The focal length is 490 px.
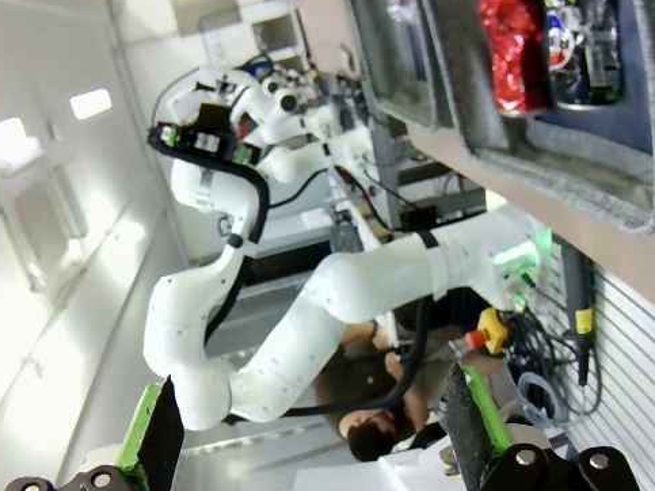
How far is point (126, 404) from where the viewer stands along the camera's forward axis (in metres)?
3.087

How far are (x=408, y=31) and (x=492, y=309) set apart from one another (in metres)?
0.606

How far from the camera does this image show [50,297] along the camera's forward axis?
2402mm

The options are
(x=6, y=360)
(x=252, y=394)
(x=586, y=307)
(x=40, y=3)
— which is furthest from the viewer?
(x=40, y=3)

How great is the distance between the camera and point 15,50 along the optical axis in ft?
8.305

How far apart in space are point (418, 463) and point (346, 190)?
1.405 m

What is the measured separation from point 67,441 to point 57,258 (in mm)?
1061

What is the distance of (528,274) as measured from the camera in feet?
2.711

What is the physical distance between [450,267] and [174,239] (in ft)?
15.962

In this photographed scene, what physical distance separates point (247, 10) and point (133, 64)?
1.398m

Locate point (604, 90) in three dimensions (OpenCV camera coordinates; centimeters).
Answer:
(20.8, -11.5, 31.9)

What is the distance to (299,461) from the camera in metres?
3.712

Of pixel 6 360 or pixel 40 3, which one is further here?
pixel 40 3

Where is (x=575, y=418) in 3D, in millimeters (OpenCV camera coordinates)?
(465, 313, 803)

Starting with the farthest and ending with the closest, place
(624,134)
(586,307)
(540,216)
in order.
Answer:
1. (586,307)
2. (540,216)
3. (624,134)

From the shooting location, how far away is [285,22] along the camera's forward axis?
195.17 inches

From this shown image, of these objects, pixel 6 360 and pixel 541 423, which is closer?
pixel 541 423

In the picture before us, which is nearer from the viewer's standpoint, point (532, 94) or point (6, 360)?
point (532, 94)

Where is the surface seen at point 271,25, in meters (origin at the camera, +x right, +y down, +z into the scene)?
(-0.561, -2.371, 4.966)

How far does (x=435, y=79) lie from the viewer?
21.55 inches

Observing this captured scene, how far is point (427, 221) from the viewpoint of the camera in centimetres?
210.0

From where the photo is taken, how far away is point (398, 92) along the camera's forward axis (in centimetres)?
82.2

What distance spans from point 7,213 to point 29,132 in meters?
0.707
